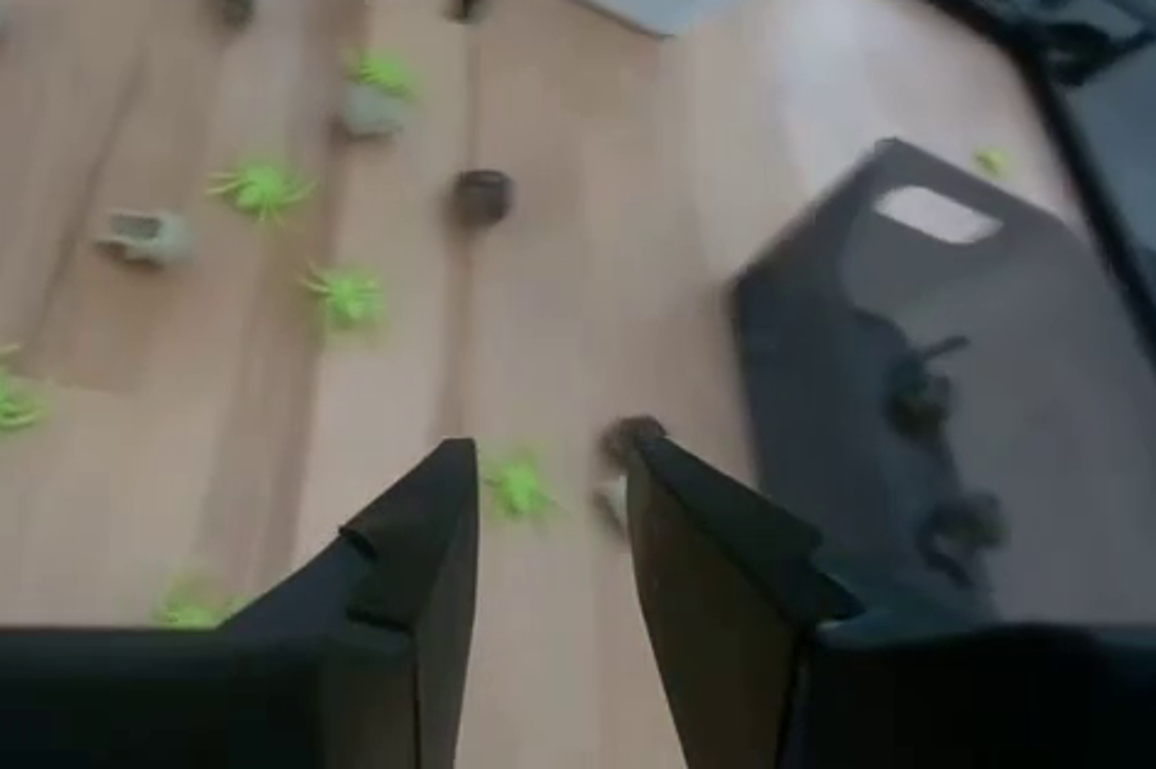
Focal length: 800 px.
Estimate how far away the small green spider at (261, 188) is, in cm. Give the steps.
Real span ≈ 2.0 cm
Endpoints: (233, 170), (288, 206)
Span in pixels = √((288 - 233)² + (206 - 170)²) = 66 px
Depth = focal length · real span / span in pixels = 800 · 2.0 / 66 = 24.2 cm
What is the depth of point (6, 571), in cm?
17.4
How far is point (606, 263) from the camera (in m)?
0.309
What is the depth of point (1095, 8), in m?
3.284
